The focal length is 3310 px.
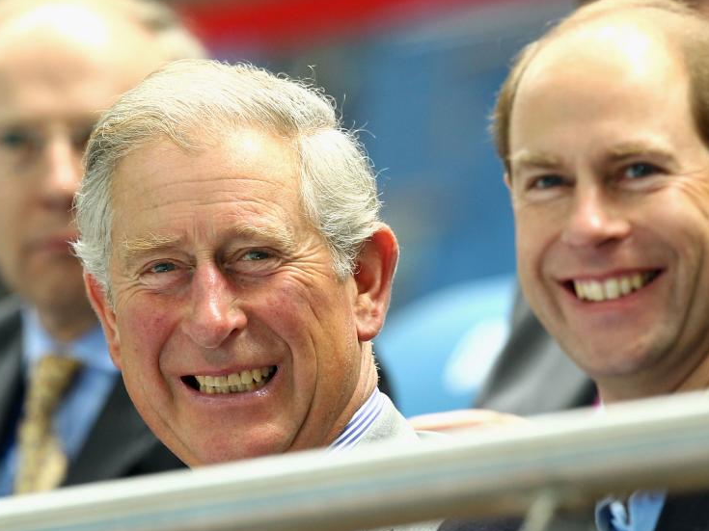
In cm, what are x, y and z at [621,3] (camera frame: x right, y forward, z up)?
(43, 534, 42)

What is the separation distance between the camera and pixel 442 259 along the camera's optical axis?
573 inches

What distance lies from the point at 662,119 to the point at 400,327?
555 centimetres

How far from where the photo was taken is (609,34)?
5.09 meters

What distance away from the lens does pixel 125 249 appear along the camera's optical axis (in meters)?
4.59

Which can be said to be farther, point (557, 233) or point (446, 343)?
point (446, 343)

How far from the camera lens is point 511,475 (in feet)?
9.02

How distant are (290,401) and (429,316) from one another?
17.3 ft

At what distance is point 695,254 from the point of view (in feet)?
16.2

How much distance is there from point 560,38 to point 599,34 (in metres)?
0.09

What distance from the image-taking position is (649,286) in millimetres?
5034

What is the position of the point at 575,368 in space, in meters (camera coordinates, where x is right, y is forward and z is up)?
(0.42, 6.36, -0.20)

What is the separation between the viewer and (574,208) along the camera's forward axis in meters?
5.05

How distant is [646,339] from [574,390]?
48.7 inches

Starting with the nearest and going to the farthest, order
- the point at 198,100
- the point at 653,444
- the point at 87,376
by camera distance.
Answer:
the point at 653,444 → the point at 198,100 → the point at 87,376

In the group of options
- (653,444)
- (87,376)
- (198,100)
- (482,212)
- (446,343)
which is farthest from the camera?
(482,212)

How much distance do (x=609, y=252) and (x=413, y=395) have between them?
12.4ft

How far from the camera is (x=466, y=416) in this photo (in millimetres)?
5307

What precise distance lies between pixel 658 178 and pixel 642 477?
2.26 metres

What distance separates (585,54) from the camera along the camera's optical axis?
5.04 meters

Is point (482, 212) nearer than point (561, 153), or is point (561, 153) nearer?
point (561, 153)

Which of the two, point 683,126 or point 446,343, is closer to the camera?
point 683,126

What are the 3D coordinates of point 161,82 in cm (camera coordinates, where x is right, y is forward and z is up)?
(-27, 465, 26)
